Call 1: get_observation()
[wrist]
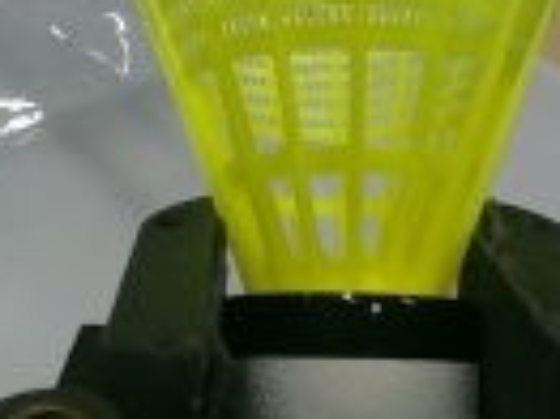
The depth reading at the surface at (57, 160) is 11.7in.
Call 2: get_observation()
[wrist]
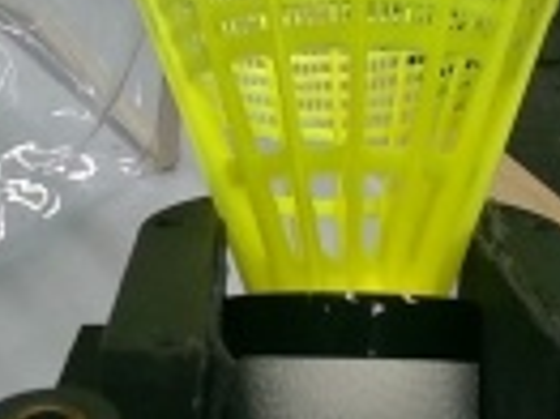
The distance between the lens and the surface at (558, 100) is 60.7in.
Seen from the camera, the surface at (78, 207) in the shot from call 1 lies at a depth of 11.3in.
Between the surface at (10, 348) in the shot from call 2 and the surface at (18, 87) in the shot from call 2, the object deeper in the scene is the surface at (18, 87) in the shot from call 2.
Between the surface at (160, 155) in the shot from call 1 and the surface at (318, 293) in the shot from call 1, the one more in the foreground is the surface at (318, 293) in the shot from call 1.
